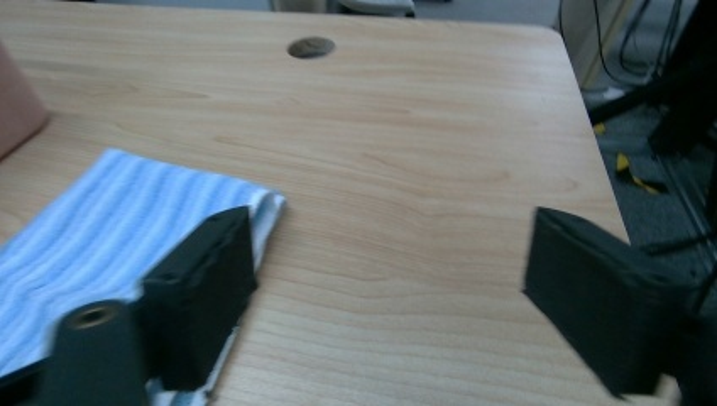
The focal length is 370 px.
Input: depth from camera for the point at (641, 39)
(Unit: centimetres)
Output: Roughly 125.8 centimetres
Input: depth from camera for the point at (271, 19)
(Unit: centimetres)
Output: Roughly 42.4 centimetres
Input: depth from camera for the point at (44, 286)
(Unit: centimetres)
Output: Roughly 17.2 centimetres
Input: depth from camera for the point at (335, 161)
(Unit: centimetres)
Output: Roughly 25.4 centimetres
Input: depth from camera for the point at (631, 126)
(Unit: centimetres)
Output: Roughly 117.7 centimetres
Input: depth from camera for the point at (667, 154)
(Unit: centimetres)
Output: Roughly 108.0 centimetres
